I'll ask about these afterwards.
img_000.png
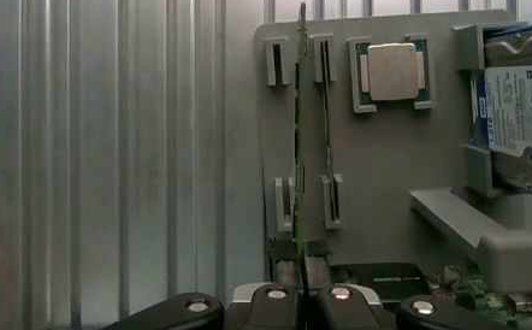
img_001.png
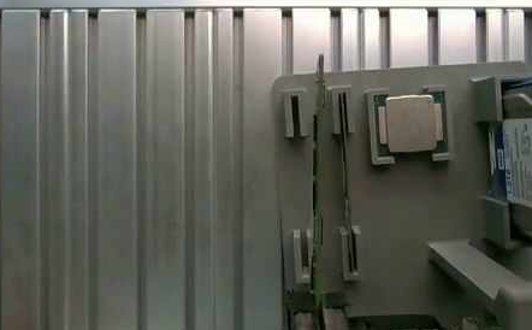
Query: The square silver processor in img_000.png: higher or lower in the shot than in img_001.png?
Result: higher
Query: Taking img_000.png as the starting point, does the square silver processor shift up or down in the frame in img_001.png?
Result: down
